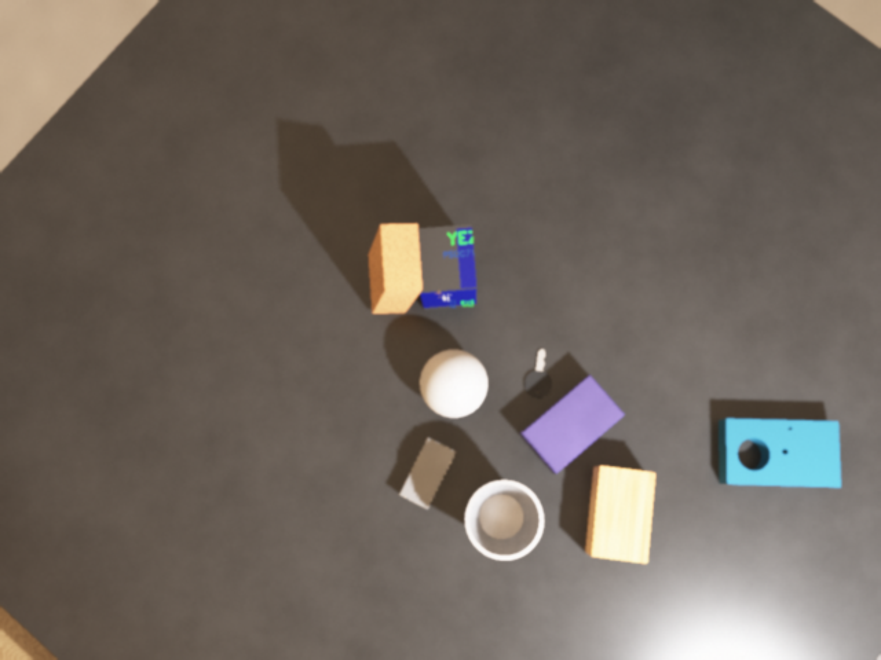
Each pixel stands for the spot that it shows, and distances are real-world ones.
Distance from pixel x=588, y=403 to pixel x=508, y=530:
149 millimetres
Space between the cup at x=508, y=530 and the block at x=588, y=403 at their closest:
38 millimetres
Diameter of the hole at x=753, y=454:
32 millimetres
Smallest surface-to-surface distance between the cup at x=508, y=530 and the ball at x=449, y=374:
76 millimetres
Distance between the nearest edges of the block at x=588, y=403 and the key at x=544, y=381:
12 millimetres
